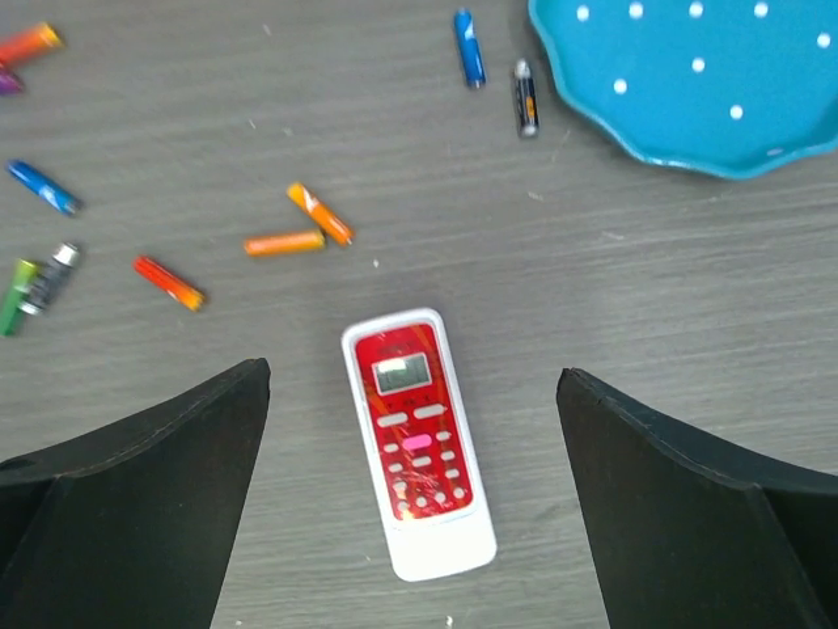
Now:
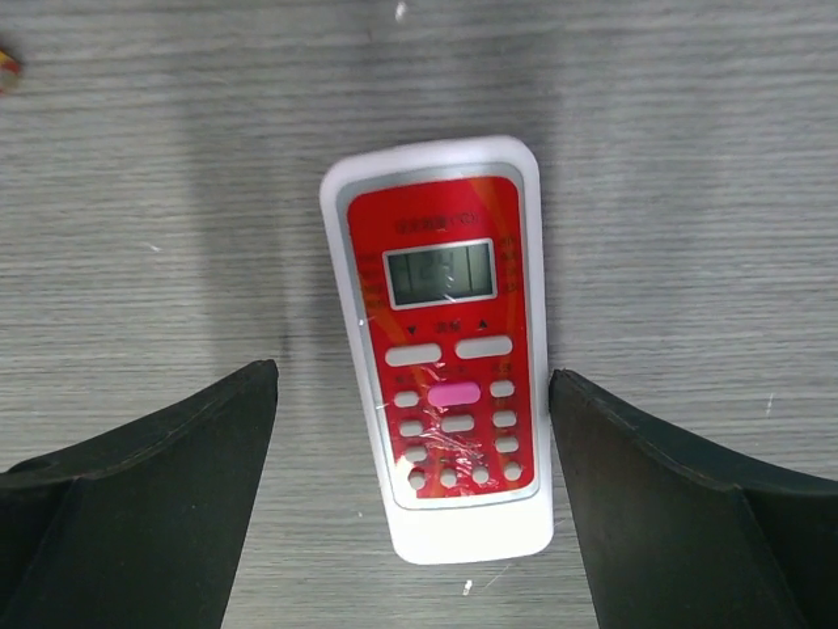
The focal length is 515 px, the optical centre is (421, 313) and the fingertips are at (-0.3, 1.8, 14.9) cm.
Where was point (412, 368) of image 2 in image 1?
[392, 428]
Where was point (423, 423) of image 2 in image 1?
[402, 464]
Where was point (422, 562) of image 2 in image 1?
[412, 580]
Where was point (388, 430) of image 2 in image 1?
[382, 470]
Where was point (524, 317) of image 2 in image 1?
[447, 393]
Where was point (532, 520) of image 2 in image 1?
[479, 531]
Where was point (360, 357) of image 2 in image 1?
[364, 424]
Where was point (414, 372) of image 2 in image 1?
[394, 430]
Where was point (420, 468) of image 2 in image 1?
[404, 496]
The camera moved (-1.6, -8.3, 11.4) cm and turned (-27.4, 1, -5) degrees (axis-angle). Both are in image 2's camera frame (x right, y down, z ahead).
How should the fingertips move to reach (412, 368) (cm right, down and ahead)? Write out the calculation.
Same point in image 1: (392, 428)
Lens distortion: small
Without the rotation = (392, 428) rotated by (27.4, -1, 5) degrees = (383, 174)
Shift in y = 174 - 368 = -194 px
Pixels from centre = 174 - 313 = -139 px
Depth = (focal length * move down - pixels from centre * move ahead) / shift = (515 * (-8.3) - (-139) * 11.4) / (-194) = (-4274.5 - (-1584.6)) / (-194) = -2689.9 / (-194) = 13.9 cm
Right of the camera = (x - centre x) * depth / focal length = (412 - 421) * 13.9 / 515 = -0.2 cm
Down from the camera = (y - centre y) * depth / focal length = (368 - 313) * 13.9 / 515 = 1.5 cm
Offset = (right, down, depth) - fingertips = (-0.2, 1.5, 13.9) - (-0.3, 1.8, 14.9) = (0.1, -0.3, -1.0) cm
Would closing now pinch that exact spot? maybe
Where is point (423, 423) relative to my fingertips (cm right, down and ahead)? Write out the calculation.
Same point in image 1: (402, 464)
Lens distortion: small
Without the rotation = (402, 464) rotated by (27.4, -1, 5) degrees = (391, 210)
Shift in y = 210 - 423 = -213 px
Pixels from centre = 210 - 313 = -103 px
Depth = (focal length * move down - pixels from centre * move ahead) / shift = (515 * (-8.3) - (-103) * 11.4) / (-213) = (-4274.5 - (-1174.2)) / (-213) = -3100.3 / (-213) = 14.6 cm
Right of the camera = (x - centre x) * depth / focal length = (423 - 421) * 14.6 / 515 = 0.1 cm
Down from the camera = (y - centre y) * depth / focal length = (423 - 313) * 14.6 / 515 = 3.1 cm
Offset = (right, down, depth) - fingertips = (0.1, 3.1, 14.6) - (-0.3, 1.8, 14.9) = (0.4, 1.3, -0.3) cm
Would closing now pinch that exact spot? yes
